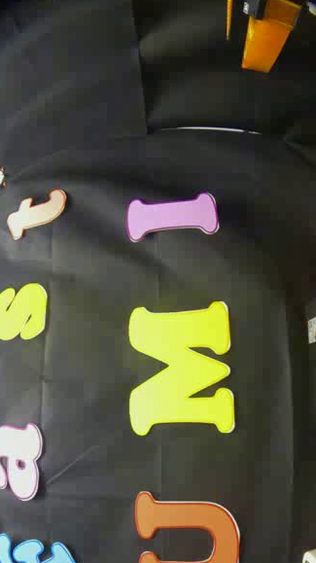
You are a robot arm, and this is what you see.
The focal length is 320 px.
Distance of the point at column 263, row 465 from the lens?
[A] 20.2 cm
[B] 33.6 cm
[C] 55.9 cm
[C] 55.9 cm
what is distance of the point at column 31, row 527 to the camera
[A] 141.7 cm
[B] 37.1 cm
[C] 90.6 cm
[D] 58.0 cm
[D] 58.0 cm
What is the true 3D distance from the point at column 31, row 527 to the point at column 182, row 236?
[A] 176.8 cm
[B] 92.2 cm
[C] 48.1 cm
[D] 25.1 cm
[B] 92.2 cm
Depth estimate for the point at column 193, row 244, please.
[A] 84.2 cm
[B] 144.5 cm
[A] 84.2 cm
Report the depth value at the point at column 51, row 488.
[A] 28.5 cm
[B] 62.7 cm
[B] 62.7 cm
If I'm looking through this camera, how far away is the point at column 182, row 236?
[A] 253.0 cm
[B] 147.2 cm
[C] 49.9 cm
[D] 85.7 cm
[D] 85.7 cm
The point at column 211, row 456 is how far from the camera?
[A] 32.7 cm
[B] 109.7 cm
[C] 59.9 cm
[C] 59.9 cm
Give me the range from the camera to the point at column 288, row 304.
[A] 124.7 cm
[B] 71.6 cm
[B] 71.6 cm
